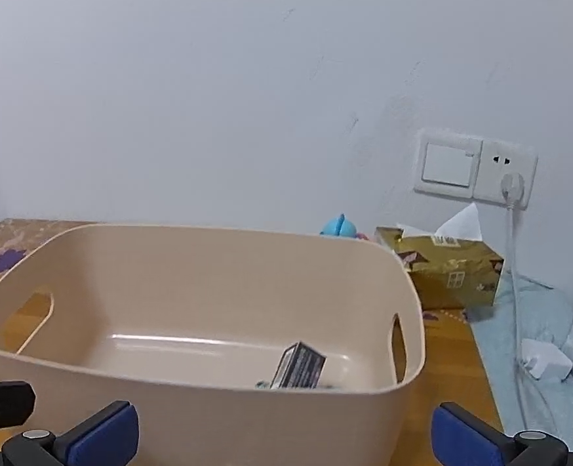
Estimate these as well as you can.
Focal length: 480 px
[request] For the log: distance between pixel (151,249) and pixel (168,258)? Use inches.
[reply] approx. 0.7 in
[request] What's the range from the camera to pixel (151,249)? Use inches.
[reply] approx. 16.8 in
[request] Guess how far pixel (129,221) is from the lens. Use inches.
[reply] approx. 29.3 in
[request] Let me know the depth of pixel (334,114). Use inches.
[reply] approx. 25.5 in
